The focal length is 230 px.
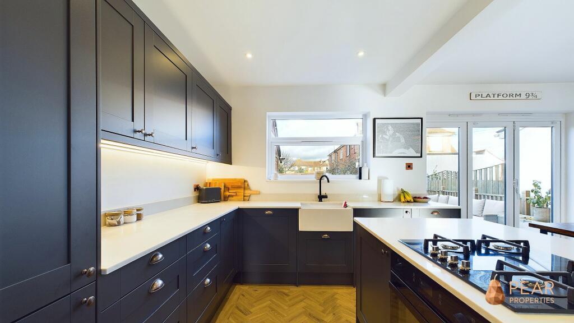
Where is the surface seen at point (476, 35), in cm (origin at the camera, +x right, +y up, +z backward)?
(149, 99, -179)

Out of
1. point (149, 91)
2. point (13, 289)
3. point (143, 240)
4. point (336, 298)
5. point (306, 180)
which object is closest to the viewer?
point (13, 289)

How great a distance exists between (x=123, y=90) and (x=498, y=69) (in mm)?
3895

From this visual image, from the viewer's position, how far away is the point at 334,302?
2.27m

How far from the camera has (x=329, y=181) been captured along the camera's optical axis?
3.24m

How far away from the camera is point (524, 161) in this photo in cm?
340

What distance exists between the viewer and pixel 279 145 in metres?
3.47

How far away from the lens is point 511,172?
338 cm

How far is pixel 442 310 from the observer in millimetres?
763

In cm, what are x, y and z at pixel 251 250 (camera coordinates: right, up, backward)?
(-41, -102, -261)

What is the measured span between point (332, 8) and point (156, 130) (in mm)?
1548

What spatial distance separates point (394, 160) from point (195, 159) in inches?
105

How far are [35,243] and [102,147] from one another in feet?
3.47

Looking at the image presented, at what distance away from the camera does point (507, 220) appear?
3389 millimetres

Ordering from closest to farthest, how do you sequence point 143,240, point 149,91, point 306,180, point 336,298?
point 143,240
point 149,91
point 336,298
point 306,180

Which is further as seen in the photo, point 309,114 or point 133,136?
point 309,114

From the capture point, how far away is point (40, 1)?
0.66 metres

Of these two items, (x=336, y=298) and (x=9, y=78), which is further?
(x=336, y=298)

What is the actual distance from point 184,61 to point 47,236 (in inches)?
62.3

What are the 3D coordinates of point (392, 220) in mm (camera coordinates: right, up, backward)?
(791, -443, -1698)

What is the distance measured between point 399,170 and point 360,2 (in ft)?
7.61

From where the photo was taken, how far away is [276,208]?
2.61 m

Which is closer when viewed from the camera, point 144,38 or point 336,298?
point 144,38
